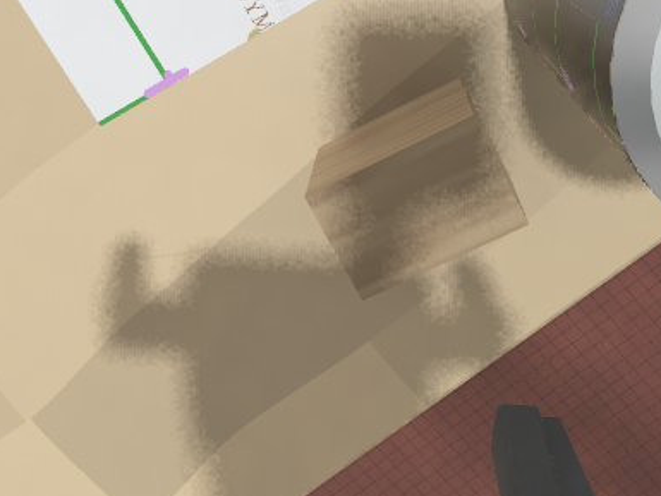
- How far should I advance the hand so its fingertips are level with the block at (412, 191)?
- 0.10 m or so.
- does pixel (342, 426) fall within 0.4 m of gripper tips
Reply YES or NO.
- YES
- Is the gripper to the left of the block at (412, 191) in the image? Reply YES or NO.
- YES
